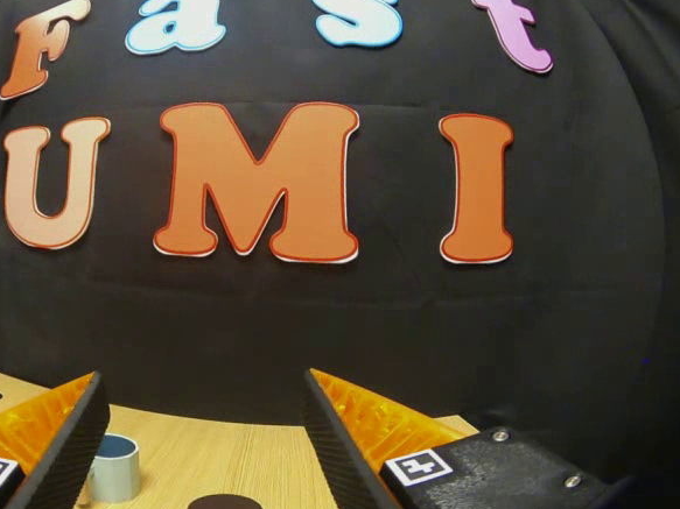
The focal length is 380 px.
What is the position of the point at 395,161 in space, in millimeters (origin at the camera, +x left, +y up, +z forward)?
(-107, 180, 644)

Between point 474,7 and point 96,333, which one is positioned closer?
point 96,333

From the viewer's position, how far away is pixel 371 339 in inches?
26.14

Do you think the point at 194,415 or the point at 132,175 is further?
the point at 194,415

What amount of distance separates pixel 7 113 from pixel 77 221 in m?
0.411

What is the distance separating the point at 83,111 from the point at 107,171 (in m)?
0.182

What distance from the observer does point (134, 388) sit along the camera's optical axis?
634 millimetres

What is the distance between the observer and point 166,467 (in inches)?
17.68

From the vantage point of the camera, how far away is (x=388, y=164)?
2.107 feet

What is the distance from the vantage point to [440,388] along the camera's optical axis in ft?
2.273

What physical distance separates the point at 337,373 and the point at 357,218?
317 mm

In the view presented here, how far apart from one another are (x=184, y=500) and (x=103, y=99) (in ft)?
2.753

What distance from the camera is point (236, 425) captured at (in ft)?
2.149

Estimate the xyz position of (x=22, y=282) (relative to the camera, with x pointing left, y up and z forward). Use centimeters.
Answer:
(66.9, -9.0, 59.2)

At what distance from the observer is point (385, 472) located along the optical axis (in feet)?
0.275

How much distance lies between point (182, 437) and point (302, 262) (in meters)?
0.422

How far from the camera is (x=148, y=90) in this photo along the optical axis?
0.599m

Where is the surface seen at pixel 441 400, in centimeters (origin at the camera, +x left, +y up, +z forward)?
(-23.2, -32.8, 69.7)

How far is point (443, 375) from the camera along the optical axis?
0.690m

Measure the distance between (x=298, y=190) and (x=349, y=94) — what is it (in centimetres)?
23.1
